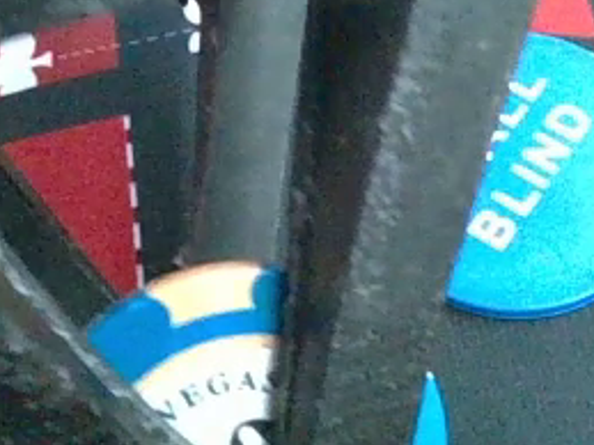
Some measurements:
| the point at (102, 145) or the point at (544, 384) nearer camera | The point at (544, 384) |
| true distance the point at (310, 248) to the point at (368, 40) | 2 cm |
| 3D distance between the point at (88, 35) and the point at (579, 182) | 9 cm |
| depth to the point at (88, 35) | 17 cm |
| the point at (310, 248) vs the point at (129, 200) nearer | The point at (310, 248) |
| the point at (368, 40) z distance from camera | 6 cm |
